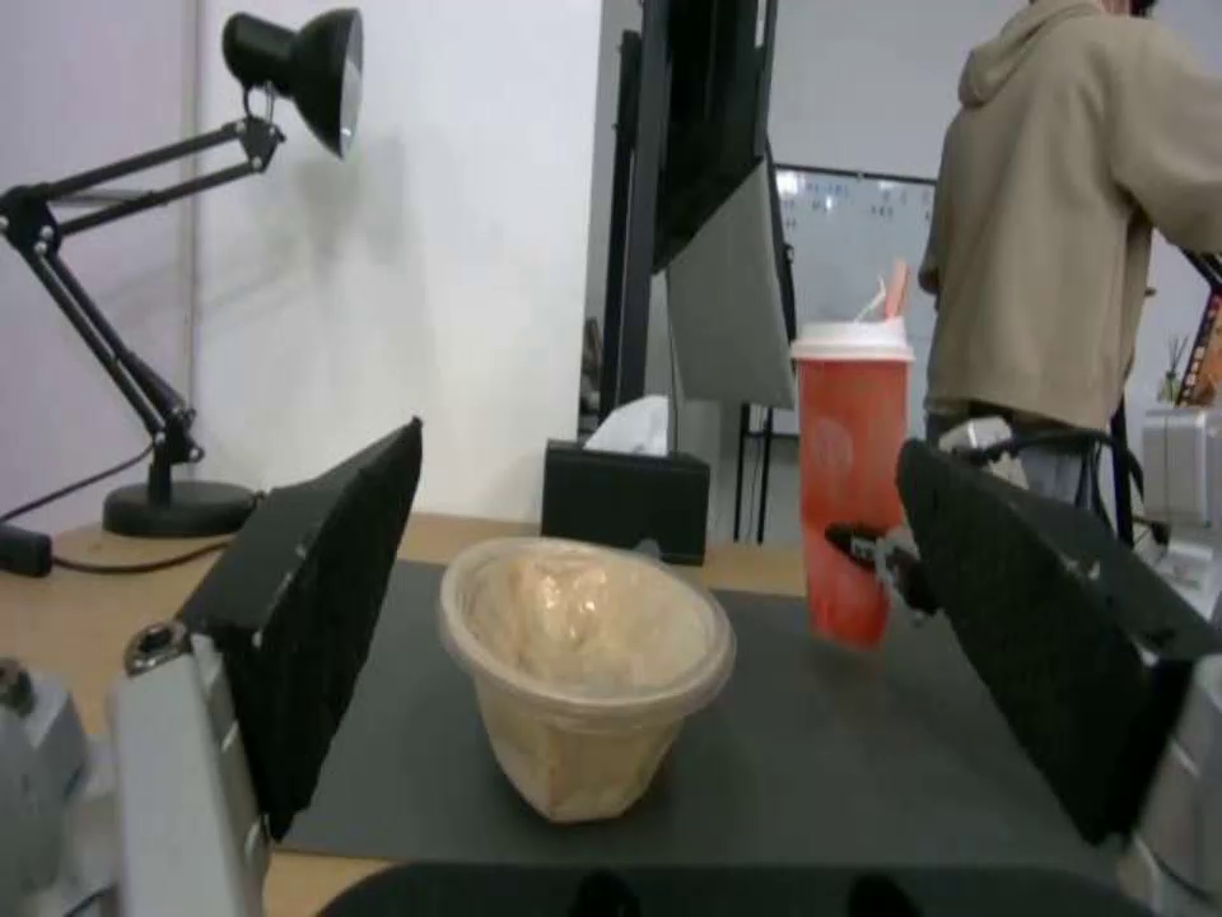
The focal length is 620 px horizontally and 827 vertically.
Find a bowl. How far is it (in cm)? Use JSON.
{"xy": [587, 647], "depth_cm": 39.3}
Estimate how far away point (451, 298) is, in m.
0.854
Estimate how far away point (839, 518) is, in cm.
43.2
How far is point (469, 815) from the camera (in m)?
0.295
